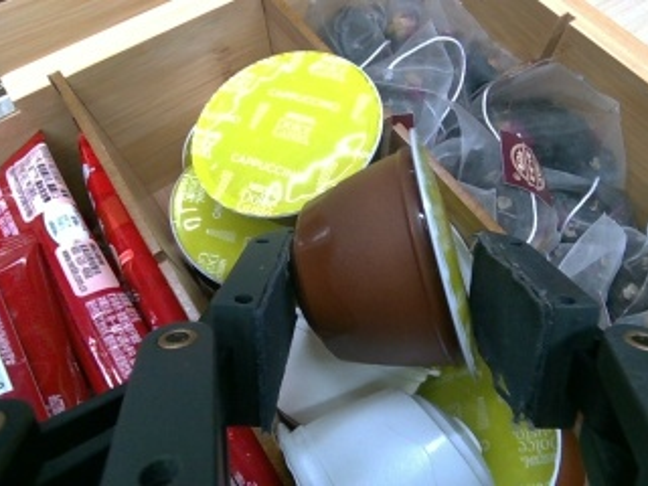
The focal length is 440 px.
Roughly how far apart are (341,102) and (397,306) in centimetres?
6.1

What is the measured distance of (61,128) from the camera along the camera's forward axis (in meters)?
0.14

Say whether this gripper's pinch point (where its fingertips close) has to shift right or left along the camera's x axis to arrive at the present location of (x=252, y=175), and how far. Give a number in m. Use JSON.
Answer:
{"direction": "left", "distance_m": 0.035}

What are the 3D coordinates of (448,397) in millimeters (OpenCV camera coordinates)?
(34, 42, 117)

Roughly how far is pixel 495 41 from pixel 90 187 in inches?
5.68

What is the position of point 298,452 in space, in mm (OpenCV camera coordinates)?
(-5, 40, 84)

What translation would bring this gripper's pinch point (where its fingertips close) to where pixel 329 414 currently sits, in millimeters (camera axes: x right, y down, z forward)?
(-15, 29, -20)

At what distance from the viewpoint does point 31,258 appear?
4.40 inches

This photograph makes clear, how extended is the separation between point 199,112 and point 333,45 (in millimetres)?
55

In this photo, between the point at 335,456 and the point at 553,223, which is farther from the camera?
the point at 553,223

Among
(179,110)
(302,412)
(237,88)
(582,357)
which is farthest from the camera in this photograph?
(179,110)

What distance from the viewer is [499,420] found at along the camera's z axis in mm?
106

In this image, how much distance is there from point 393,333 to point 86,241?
86mm

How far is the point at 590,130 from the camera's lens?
0.13 metres

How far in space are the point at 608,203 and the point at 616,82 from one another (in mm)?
37

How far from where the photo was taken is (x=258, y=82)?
4.71 inches

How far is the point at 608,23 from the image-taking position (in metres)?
0.13

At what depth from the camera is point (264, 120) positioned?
0.386ft

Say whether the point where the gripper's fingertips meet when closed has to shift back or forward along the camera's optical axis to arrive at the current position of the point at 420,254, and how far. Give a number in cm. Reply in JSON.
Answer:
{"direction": "back", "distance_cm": 3.9}

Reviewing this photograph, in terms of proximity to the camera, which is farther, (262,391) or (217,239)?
(217,239)

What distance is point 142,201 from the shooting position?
0.424ft

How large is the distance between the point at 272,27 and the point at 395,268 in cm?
11.4

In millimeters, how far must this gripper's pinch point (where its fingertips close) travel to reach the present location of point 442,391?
37

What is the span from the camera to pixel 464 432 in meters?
0.09

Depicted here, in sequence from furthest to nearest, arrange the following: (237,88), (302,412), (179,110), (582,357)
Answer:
(179,110)
(237,88)
(302,412)
(582,357)

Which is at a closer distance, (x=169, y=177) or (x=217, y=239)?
(x=217, y=239)

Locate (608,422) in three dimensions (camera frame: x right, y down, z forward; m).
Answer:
(0.041, 0.026, 0.060)
